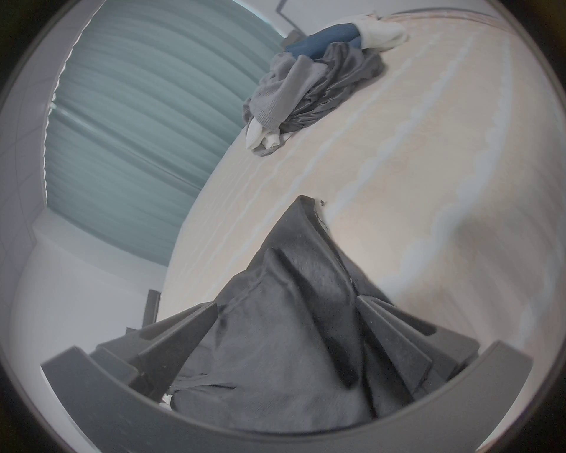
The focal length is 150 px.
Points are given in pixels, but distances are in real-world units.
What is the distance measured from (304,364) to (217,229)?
0.337 meters

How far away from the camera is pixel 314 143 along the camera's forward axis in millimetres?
196

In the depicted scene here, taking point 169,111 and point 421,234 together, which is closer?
point 421,234

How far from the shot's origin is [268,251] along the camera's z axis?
15.3cm

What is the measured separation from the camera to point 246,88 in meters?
1.051

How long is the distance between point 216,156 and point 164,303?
1361 mm

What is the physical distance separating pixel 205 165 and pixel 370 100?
64.97 inches

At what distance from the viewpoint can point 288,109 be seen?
213mm

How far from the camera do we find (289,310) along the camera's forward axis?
0.109 metres

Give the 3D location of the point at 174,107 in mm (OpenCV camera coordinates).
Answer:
(-976, -1070, 969)

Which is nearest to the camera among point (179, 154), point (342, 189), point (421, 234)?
point (421, 234)

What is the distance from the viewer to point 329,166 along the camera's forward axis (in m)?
0.156

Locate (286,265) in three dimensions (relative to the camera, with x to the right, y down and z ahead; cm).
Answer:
(0.3, 3.4, 13.3)

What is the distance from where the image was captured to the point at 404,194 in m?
0.089

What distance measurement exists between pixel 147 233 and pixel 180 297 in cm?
201.5

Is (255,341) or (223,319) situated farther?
(223,319)

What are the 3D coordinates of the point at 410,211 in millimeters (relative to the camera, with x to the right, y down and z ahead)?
(84, -10, 82)

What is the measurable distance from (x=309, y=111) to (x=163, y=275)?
2.861m

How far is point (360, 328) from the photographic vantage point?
0.074 metres

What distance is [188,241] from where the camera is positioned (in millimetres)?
647

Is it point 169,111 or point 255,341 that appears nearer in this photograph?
point 255,341

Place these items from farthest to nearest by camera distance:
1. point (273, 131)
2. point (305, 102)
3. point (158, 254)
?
1. point (158, 254)
2. point (273, 131)
3. point (305, 102)

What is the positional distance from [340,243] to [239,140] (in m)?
0.900
